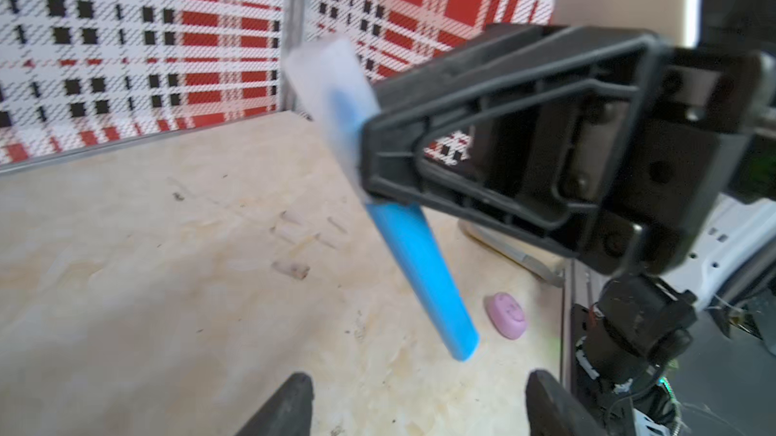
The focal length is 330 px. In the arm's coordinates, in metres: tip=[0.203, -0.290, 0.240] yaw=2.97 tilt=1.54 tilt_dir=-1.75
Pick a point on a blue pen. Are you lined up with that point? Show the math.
Blue pen: pixel (421, 269)
Where the gripper would land if it went straight down: below the image
Error right in the image ≈ -0.003 m
Error up in the image ≈ 0.025 m
Image right, in the arm's axes = (cos(yaw), sin(yaw)) = (cos(2.97), sin(2.97)) = (-0.985, 0.171)
Image up, in the arm's axes = (-sin(yaw), cos(yaw)) = (-0.171, -0.985)
Move = error right * image right + error up * image up = -0.003 * (-0.985, 0.171) + 0.025 * (-0.171, -0.985) = (-0.001, -0.025) m
Target = tip + move = (0.203, -0.290) + (-0.001, -0.025) = (0.202, -0.315) m
Length of the move = sqrt((-0.001)^2 + (-0.025)^2) = 0.025 m
Lined up (within 0.02 m)? 0.025 >= 0.02, so no
